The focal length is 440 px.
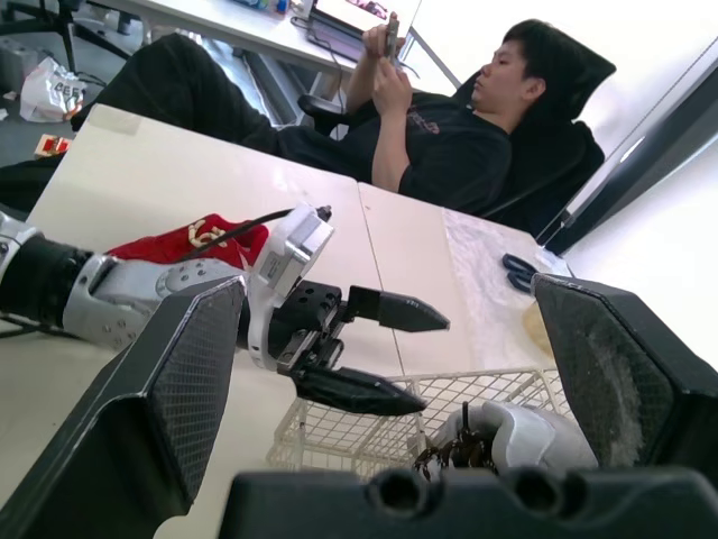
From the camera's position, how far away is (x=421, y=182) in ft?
3.011

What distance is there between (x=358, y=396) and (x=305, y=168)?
496mm

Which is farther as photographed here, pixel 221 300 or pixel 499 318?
pixel 499 318

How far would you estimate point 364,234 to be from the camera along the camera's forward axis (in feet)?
2.087

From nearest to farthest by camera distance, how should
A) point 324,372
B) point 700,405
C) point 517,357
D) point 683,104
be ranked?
point 700,405
point 324,372
point 517,357
point 683,104

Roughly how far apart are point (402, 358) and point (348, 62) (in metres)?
1.059

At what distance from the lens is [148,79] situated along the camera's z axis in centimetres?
93.4

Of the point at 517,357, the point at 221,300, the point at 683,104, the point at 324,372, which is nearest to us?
the point at 221,300

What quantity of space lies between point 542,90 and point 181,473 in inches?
45.21

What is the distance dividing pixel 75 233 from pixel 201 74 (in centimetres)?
68.8

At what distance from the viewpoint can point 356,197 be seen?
0.694m

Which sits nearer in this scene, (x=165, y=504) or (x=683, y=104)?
(x=165, y=504)

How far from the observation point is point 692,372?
0.061m

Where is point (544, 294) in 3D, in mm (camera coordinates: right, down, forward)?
(43, 6, 102)

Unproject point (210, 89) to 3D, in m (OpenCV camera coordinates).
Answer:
(-0.343, -0.411, 0.999)

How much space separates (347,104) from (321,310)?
109.5 centimetres

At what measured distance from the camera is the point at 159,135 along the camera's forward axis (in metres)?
0.589

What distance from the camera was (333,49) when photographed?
130.6cm

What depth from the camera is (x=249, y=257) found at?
0.442 m

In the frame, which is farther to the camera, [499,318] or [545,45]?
[545,45]

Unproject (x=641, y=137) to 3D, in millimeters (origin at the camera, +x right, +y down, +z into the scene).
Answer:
(612, -288, 951)

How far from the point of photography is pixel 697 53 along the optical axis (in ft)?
2.876

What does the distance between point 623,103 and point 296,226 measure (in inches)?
41.21
